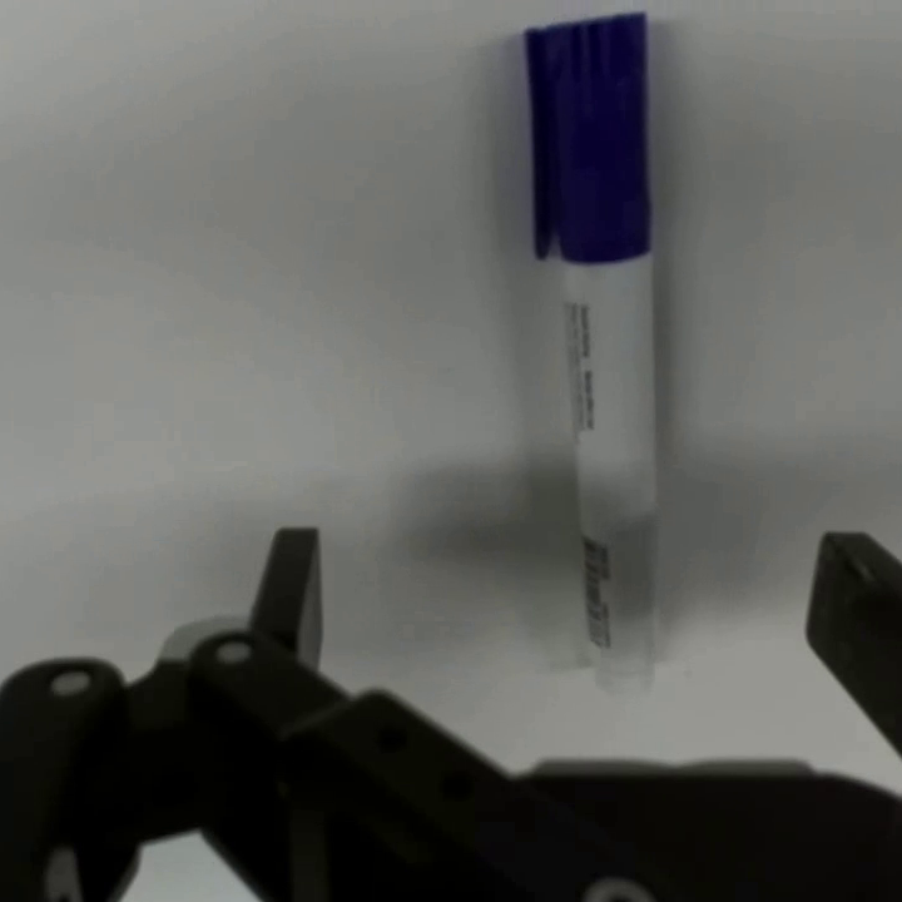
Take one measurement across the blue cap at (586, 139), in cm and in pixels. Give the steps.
True size: about 1.8 cm
Endpoints: (533, 142), (645, 137)
Size in pixels = sqrt((645 - 533)^2 + (142 - 137)^2) = 112 px
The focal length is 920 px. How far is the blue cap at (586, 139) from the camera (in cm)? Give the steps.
Distance from the camera = focal length * true size / size in pixels = 920 * 1.8 / 112 = 14.8 cm
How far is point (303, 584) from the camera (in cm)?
13.6
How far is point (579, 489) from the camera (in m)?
0.180
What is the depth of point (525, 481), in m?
0.187
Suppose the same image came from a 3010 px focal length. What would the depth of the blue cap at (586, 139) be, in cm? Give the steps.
Distance from the camera = focal length * true size / size in pixels = 3010 * 1.8 / 112 = 48.4 cm
